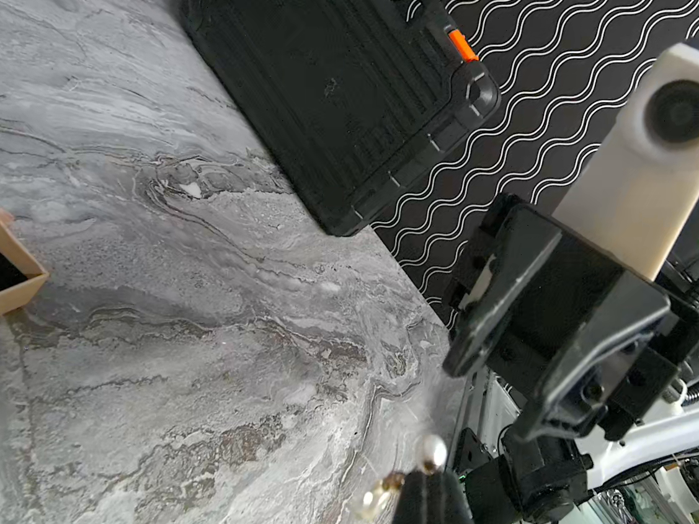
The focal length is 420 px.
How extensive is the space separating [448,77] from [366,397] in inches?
13.71

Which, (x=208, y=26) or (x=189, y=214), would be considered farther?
(x=208, y=26)

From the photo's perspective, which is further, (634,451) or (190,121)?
(190,121)

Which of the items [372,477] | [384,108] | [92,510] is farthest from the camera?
[384,108]

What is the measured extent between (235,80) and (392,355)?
39.7cm

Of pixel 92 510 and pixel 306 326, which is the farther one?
pixel 306 326

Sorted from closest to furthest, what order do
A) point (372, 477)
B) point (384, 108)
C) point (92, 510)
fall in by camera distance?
1. point (92, 510)
2. point (372, 477)
3. point (384, 108)

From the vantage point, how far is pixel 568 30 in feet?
1.800

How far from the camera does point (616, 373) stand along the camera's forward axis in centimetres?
16.4

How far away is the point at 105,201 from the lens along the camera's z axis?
14.77 inches

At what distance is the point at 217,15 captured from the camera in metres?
0.583

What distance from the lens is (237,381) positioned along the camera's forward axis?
0.361 m

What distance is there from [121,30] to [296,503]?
49.5cm

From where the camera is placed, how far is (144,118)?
1.522 feet

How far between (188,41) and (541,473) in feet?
2.180

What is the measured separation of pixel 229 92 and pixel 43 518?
0.492m

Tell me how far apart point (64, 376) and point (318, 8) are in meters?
0.441

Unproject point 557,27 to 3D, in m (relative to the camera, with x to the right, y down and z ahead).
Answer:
(0.303, -0.320, 0.555)

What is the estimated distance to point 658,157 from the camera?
0.156 metres

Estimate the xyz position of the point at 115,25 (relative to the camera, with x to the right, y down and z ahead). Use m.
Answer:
(-0.247, -0.243, 0.518)

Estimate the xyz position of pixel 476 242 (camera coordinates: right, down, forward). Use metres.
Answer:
(0.069, -0.010, 0.214)

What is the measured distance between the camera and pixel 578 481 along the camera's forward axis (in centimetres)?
37.5

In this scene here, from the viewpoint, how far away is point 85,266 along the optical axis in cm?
33.1
